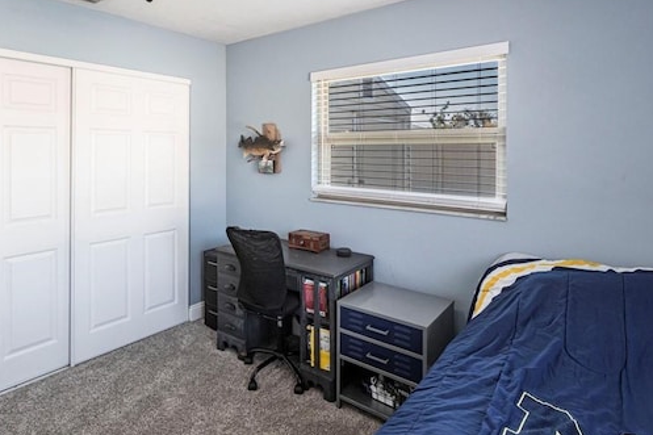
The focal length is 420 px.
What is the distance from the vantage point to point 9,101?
2.42 metres

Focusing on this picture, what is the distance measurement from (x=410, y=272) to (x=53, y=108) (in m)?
2.63

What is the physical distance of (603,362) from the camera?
168 cm

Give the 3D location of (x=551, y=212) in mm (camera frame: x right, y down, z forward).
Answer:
(1219, -31, 2428)

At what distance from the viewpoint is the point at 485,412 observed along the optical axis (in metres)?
1.39

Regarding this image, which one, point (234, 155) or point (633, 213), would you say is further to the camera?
point (234, 155)

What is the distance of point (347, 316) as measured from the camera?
8.37ft

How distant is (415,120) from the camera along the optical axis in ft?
9.52

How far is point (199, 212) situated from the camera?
12.1ft

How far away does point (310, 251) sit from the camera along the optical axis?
3.16 metres

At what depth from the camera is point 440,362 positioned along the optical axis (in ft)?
5.70

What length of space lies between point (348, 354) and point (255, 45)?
104 inches

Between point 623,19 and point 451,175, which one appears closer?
point 623,19

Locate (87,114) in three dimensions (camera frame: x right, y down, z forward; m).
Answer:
(-1.69, -0.72, 2.82)

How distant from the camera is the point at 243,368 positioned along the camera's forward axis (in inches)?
116

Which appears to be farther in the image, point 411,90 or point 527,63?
point 411,90

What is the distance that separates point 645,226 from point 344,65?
2.04 m

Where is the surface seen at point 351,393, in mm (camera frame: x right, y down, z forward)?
(142, 1062, 2600)

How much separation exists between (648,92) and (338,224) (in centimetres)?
192

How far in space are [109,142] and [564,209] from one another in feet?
9.77

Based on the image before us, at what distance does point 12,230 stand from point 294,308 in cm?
186

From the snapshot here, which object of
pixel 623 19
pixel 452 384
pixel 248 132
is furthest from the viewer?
pixel 248 132

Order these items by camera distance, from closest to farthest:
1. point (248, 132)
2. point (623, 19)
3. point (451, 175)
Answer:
point (623, 19)
point (451, 175)
point (248, 132)
